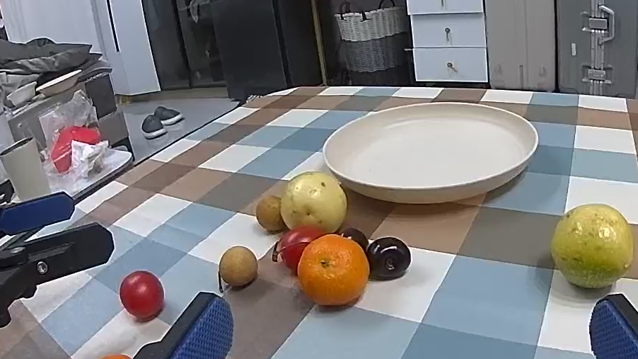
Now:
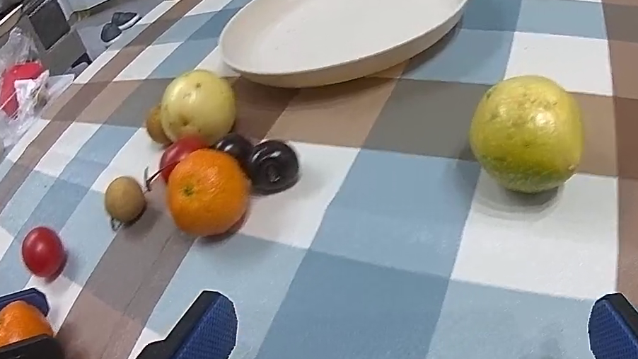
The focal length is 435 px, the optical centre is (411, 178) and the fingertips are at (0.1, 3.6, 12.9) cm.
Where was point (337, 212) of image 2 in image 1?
[442, 298]
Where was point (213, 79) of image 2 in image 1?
[333, 181]
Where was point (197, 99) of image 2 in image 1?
[322, 195]
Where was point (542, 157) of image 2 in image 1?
[607, 258]
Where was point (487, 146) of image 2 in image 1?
[567, 251]
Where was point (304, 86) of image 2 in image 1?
[401, 201]
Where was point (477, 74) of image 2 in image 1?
[543, 207]
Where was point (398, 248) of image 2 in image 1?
[495, 324]
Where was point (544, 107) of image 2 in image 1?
[609, 223]
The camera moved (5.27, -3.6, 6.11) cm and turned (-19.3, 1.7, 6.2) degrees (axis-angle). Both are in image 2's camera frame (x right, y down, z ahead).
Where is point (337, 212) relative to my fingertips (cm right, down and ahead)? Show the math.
Match in image 1: (442, 298)
Lens distortion: small
Corrected for the turn = (442, 298) rotated by (19.3, -1.7, -6.2) degrees = (433, 146)
Parallax in x = 433 − 337 = 96 px
Pixels from centre = 433 − 411 = 22 px
Depth = (focal length × move right − pixels from centre × move ahead) / parallax = (435 × 5.27 − 22 × 6.11) / 96 = (2292.45 − 134.42) / 96 = 2158.03 / 96 = 22.5 cm
Right of the camera = (x − centre x) × depth / focal length = (337 − 411) × 22.5 / 435 = -3.8 cm
Down from the camera = (y − centre y) × depth / focal length = (212 − 178) × 22.5 / 435 = 1.8 cm
Offset = (right, down, depth) − fingertips = (-3.8, 1.8, 22.5) − (0.1, 3.6, 12.9) = (-3.9, -1.8, 9.6) cm
Is that point where the fingertips would close? no
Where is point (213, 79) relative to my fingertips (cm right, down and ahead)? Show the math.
Match in image 1: (333, 181)
Lens distortion: too large to triangulate
Estimated depth ≈ 25.4 cm
Right of the camera ≈ -12.8 cm
Down from the camera ≈ -6.3 cm
Offset = (right, down, depth) − fingertips = (-12.8, -6.3, 25.4) − (0.1, 3.6, 12.9) = (-12.9, -9.9, 12.5) cm
Is that point where the fingertips would close? no
